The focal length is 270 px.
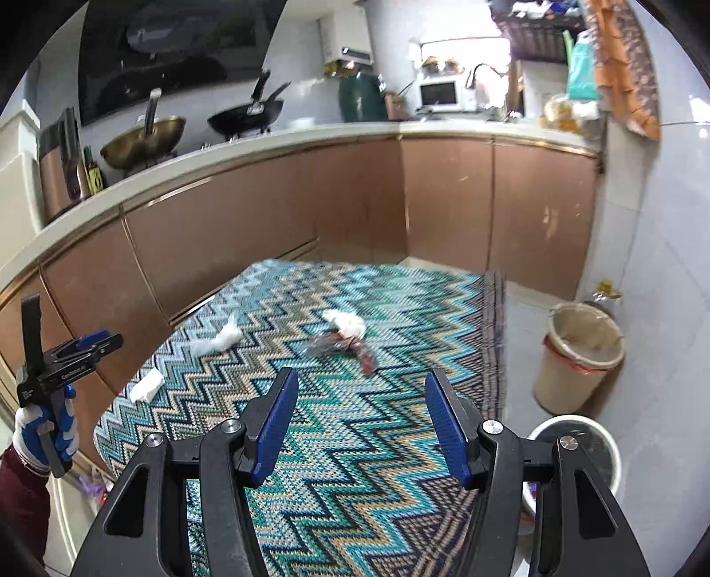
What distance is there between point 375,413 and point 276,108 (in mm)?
1079

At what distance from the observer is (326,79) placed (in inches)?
50.73

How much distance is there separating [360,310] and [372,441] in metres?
0.245

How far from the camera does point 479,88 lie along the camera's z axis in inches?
43.52

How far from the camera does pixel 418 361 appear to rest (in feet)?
1.177

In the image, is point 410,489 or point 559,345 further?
point 559,345

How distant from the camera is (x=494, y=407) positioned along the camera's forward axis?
0.278m

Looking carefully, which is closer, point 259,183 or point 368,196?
point 259,183

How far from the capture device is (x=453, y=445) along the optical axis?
0.245 ft

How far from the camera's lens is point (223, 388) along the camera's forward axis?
35.0 centimetres

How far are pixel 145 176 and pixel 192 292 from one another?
33.7 cm

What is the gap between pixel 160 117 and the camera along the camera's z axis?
0.719 meters

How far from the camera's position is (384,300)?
486 mm

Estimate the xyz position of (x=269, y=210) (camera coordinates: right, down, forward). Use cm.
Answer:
(-27.8, -27.6, 75.7)

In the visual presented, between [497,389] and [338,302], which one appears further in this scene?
[338,302]

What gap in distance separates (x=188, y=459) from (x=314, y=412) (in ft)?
0.870

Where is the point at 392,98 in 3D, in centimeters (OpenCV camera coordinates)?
(16.1, -108.5, 115.8)

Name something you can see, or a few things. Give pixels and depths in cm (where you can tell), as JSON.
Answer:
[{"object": "wrapper", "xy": [351, 349], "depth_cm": 38.5}, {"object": "microwave", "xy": [438, 94], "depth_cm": 128.9}, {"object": "flat tissue", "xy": [148, 385], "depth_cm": 33.3}, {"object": "white-rimmed bin", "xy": [601, 448]}, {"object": "cloth", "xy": [355, 466], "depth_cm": 24.6}, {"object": "crumpled tissue", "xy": [220, 340], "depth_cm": 40.6}]
